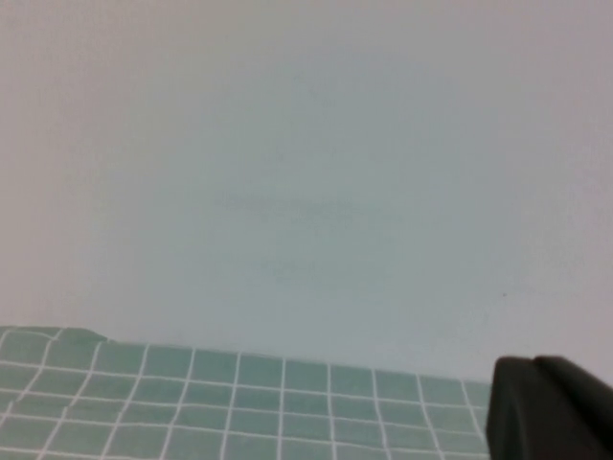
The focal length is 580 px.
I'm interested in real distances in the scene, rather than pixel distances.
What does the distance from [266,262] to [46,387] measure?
238 millimetres

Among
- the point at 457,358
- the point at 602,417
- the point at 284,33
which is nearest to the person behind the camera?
the point at 602,417

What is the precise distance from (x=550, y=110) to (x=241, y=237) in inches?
12.26

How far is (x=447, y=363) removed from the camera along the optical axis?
0.636 metres

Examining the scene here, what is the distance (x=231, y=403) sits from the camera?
0.555 metres

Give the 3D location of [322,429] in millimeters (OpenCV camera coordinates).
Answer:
(22, 179, 538)

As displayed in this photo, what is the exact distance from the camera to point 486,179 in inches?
21.86

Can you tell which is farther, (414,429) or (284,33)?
(414,429)

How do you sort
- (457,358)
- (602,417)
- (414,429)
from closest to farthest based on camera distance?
(602,417) → (414,429) → (457,358)

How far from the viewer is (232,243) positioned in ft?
1.908

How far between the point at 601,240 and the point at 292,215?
308 millimetres

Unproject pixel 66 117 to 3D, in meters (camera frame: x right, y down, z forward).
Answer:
(-0.212, -0.109, 0.533)

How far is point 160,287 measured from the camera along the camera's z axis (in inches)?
23.66

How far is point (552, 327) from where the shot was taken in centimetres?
61.9

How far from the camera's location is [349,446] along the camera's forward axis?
522mm

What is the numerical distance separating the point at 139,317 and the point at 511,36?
451 mm

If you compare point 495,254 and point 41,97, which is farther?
point 495,254

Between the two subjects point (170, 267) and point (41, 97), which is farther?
point (170, 267)

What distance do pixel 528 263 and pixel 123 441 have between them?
16.52 inches

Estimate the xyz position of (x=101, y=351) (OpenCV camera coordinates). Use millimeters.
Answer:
(-205, 119, 604)

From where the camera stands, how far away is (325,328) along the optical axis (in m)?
0.619

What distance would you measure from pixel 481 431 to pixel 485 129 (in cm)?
28.9

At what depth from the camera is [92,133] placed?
1.769 feet
